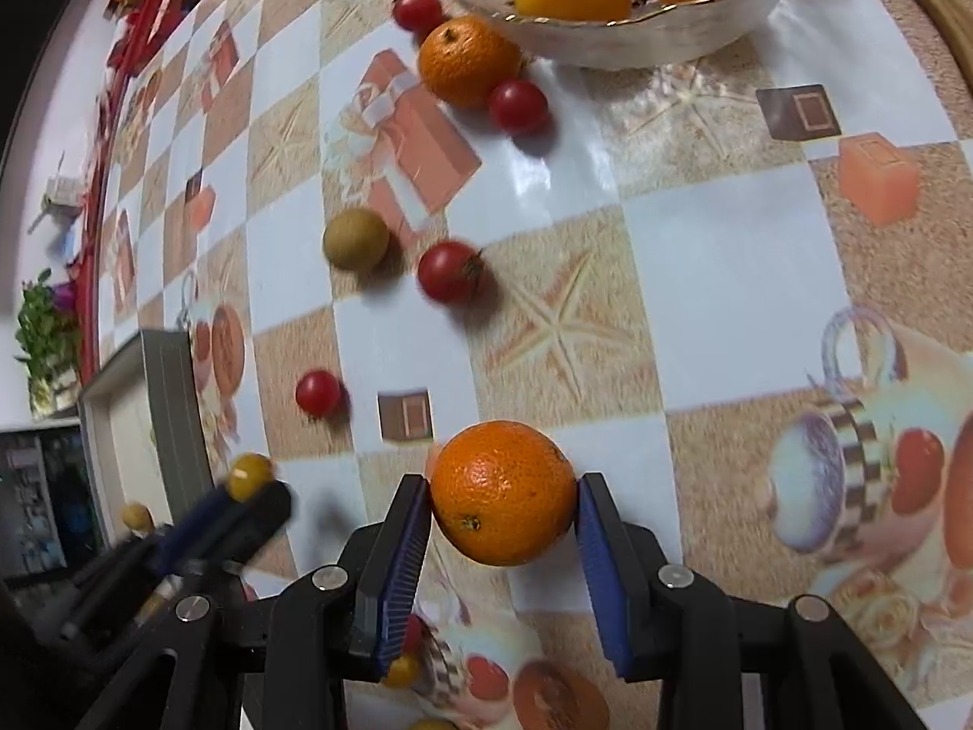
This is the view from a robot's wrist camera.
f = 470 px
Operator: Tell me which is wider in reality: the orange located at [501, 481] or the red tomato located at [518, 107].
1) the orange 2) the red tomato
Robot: 1
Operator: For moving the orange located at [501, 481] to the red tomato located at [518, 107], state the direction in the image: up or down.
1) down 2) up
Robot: 2
